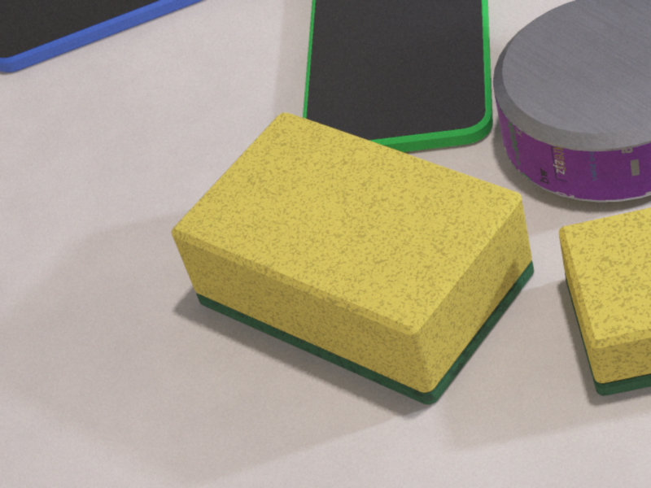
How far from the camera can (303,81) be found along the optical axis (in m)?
0.66

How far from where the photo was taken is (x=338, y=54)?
657mm

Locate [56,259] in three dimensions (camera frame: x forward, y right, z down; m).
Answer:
(0.621, -0.106, 0.006)

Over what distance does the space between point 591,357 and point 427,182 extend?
0.09 meters

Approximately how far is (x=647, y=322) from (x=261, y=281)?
131 mm

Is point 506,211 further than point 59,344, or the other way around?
point 59,344

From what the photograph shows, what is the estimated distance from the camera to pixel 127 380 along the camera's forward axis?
57.1cm

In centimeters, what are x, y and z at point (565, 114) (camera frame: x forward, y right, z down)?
(56.6, 8.6, -4.7)

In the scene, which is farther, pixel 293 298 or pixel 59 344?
pixel 59 344

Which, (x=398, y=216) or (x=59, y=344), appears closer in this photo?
(x=398, y=216)

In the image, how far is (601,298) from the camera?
0.51 metres

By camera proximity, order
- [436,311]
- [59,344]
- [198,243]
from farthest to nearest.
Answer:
[59,344] → [198,243] → [436,311]

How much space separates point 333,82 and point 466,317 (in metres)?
0.15

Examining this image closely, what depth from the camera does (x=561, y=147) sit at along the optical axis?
1.844 feet

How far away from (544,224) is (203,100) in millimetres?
168

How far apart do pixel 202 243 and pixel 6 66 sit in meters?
0.20

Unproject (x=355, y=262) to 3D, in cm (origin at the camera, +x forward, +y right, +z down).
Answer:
(53.0, 1.0, 0.6)

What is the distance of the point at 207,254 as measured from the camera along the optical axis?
1.817ft

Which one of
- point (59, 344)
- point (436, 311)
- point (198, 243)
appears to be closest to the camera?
point (436, 311)

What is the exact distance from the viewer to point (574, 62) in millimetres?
584

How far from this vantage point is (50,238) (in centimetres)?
63.0

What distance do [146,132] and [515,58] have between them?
6.46 inches

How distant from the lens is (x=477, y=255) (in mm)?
523
